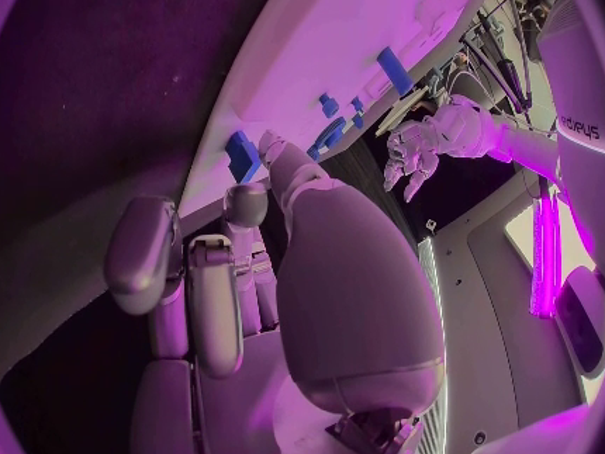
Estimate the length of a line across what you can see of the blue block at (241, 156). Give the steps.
Physical size ≈ 2.7 cm
Opposite edges: (232, 137), (251, 176)
Apparent size = √((251 − 232)² + (176 − 137)²) = 43 px
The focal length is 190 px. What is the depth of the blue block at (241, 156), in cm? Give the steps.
Distance = focal length × physical size ÷ apparent size = 190 × 2.7 ÷ 43 = 11.9 cm
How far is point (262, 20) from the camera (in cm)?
6.7
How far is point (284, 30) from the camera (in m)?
0.066
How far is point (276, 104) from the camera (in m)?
0.107
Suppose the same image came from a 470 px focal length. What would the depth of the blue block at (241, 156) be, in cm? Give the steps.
Distance = focal length × physical size ÷ apparent size = 470 × 2.7 ÷ 43 = 29.5 cm
